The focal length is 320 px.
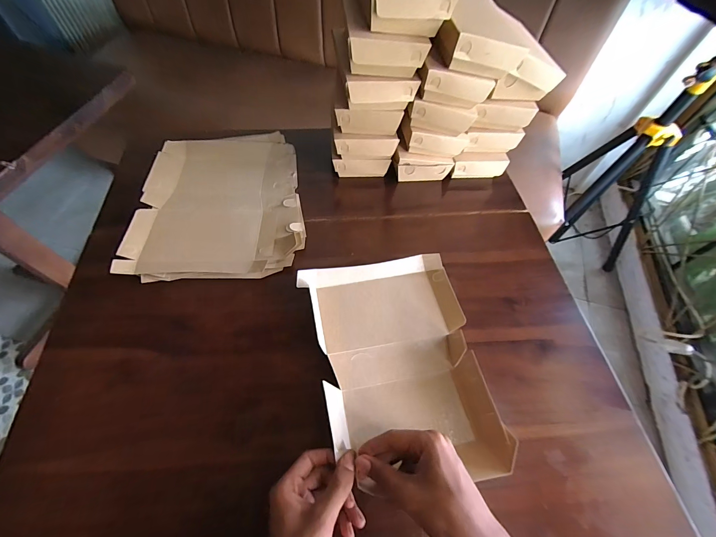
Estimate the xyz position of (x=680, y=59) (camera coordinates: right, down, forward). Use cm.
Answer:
(120.3, -77.8, 120.4)

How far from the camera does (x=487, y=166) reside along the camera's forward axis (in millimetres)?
633

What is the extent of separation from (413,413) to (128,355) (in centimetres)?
38.3

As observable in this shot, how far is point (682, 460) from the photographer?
103.9 centimetres

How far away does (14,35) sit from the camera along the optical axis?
1.31 m

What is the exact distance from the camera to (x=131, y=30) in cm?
141.3

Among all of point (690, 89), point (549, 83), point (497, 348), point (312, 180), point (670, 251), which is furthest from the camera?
point (670, 251)

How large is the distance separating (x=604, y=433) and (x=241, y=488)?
456mm

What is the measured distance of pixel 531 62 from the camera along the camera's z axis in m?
0.49

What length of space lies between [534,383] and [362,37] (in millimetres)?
523

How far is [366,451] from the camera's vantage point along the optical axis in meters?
0.34

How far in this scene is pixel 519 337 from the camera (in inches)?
19.06

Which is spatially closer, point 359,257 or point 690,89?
point 359,257

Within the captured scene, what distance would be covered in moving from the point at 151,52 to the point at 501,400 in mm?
1859

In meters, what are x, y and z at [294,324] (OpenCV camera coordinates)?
(-0.093, 0.082, 0.472)

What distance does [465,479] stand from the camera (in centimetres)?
30.4

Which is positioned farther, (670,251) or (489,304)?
(670,251)

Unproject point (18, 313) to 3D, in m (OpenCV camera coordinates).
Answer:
(-1.322, 0.176, 1.255)

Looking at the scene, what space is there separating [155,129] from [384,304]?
144.0cm

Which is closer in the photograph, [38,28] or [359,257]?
[359,257]

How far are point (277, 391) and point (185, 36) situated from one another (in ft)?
5.40

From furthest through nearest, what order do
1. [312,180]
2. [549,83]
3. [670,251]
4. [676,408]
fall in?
[670,251]
[676,408]
[312,180]
[549,83]

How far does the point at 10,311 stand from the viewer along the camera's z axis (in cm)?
124.9
